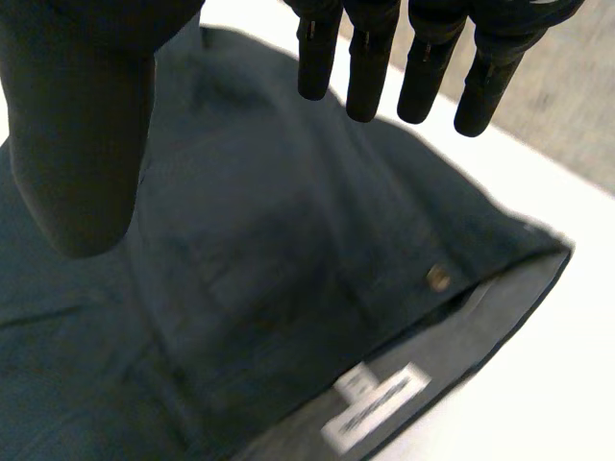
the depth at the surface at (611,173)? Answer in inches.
approx. 22.0in
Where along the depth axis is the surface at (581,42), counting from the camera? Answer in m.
approx. 0.528m
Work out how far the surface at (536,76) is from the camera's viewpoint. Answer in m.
approx. 0.584m
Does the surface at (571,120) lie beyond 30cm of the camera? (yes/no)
yes
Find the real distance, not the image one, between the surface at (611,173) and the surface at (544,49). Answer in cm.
approx. 21.1cm
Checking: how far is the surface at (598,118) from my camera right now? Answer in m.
approx. 0.550m
